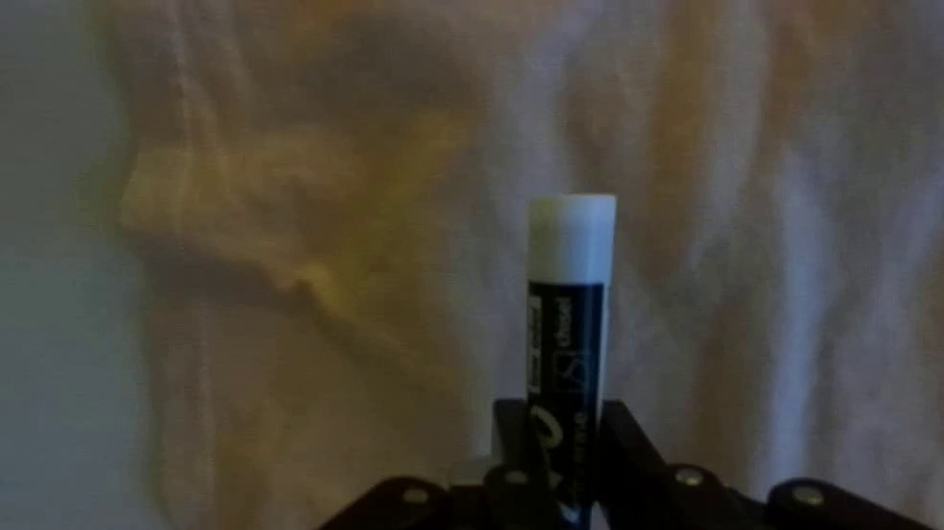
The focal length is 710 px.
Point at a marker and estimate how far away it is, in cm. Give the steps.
Pixel: (567, 357)
Edge pixels: (527, 359), (603, 364)
Size in pixels = √((603 - 527)² + (364 - 359)²) = 76 px
Actual size ≈ 1.6 cm
Depth = focal length · actual size / size in pixels = 710 · 1.6 / 76 = 14.9 cm
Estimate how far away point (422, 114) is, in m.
0.20
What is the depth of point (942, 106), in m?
0.17
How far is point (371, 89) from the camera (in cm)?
19.9
